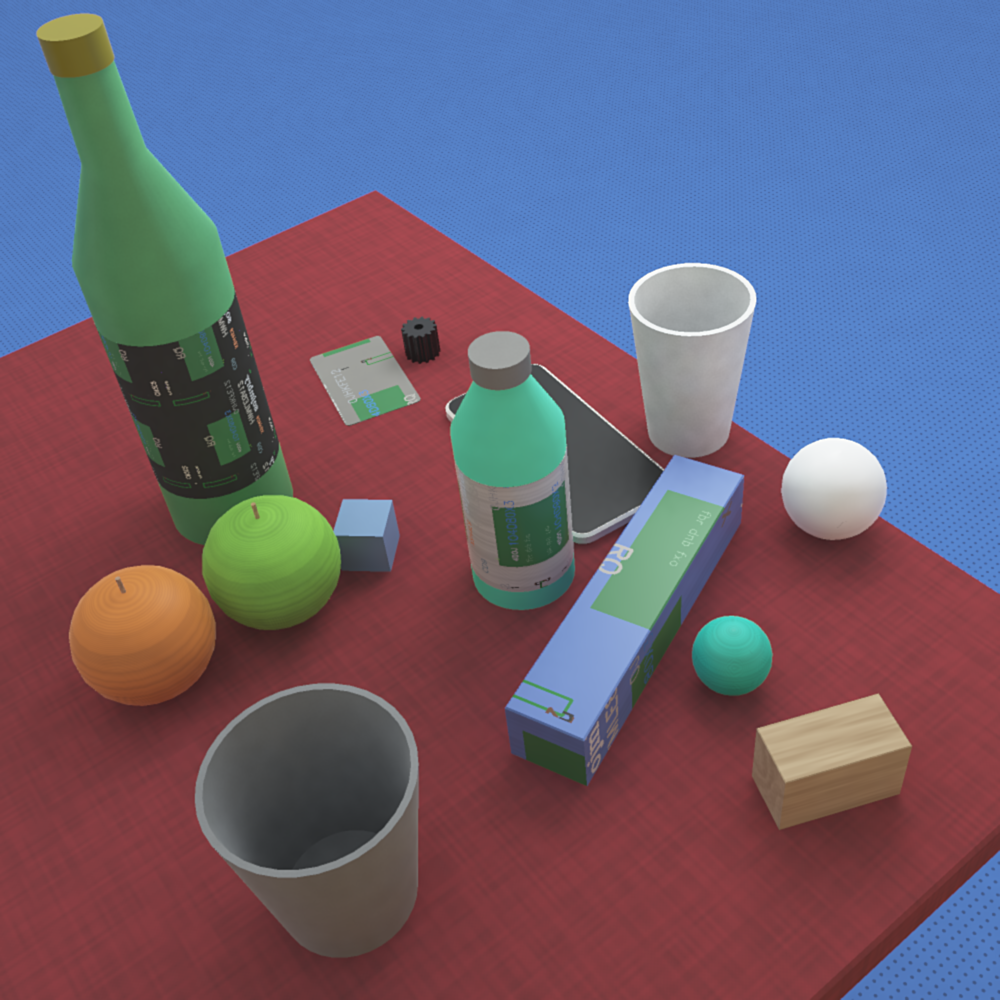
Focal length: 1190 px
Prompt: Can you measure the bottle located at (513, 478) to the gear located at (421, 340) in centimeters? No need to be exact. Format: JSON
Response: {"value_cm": 26}

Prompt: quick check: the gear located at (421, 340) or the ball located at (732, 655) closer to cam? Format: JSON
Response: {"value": "ball"}

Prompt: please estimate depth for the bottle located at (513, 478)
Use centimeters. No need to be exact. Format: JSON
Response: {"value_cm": 59}

